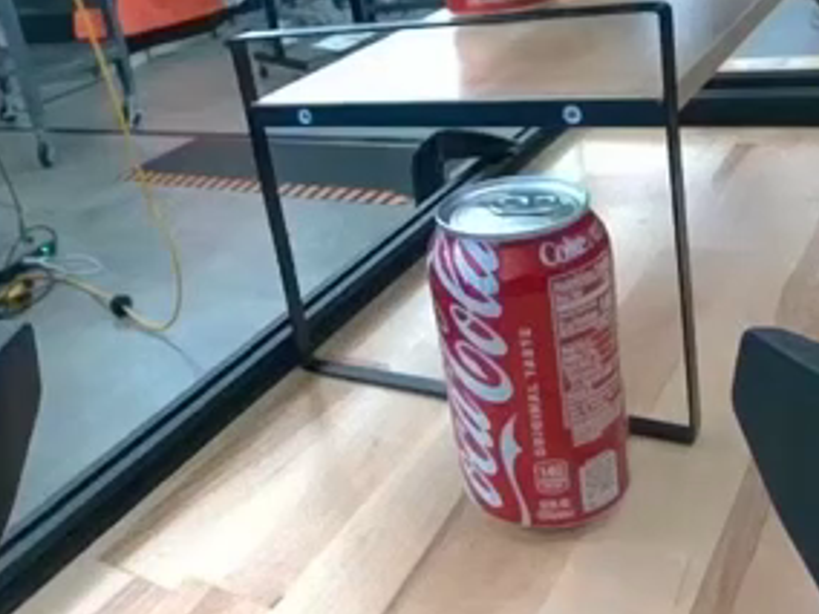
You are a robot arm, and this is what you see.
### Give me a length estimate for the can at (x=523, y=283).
0.130 m, roughly.

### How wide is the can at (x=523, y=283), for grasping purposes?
0.062 m or so.

